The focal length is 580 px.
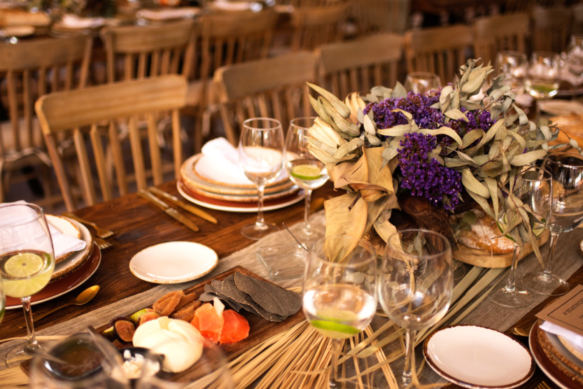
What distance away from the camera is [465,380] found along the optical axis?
32.4 inches

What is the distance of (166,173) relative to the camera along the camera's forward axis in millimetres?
3733

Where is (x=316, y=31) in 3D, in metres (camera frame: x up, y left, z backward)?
(1.01, -0.15, -3.61)

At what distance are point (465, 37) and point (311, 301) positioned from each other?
231cm

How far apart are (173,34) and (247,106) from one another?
84cm

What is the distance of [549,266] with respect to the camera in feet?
3.81

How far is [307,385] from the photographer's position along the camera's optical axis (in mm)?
811

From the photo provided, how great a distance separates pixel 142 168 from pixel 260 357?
1092 mm

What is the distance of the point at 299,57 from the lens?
2.09m

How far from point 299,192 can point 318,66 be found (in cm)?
89

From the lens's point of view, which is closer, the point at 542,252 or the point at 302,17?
the point at 542,252

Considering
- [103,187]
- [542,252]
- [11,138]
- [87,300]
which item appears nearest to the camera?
[87,300]

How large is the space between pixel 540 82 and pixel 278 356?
1481 mm

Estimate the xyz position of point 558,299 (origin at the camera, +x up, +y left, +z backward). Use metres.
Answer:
(-0.17, -0.43, -0.94)

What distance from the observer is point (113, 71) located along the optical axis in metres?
2.68

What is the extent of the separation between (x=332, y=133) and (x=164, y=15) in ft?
8.37

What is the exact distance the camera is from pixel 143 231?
127 centimetres

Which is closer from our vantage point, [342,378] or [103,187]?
[342,378]

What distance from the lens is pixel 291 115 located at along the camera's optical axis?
2.20 meters

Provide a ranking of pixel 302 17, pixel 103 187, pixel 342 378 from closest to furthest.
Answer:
pixel 342 378 → pixel 103 187 → pixel 302 17

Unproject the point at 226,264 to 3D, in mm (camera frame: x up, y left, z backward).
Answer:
(-139, 129, -1149)

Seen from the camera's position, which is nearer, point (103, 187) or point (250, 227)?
point (250, 227)

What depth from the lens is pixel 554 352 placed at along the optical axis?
0.87 m
